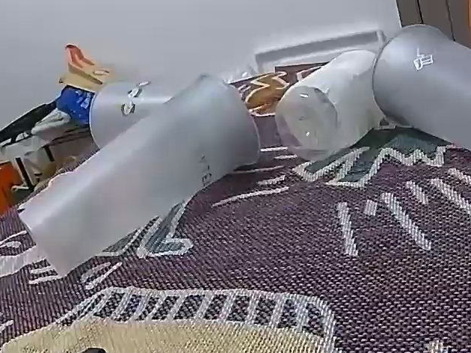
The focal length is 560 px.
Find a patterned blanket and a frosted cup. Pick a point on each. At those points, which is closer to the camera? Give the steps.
Patterned blanket: pixel (293, 328), depth ≈ 27.2 cm
Frosted cup: pixel (194, 139), depth ≈ 41.1 cm
Depths: 27.2 < 41.1
Answer: patterned blanket
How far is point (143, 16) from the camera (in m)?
1.95
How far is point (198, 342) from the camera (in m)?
0.28
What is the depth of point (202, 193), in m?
0.45
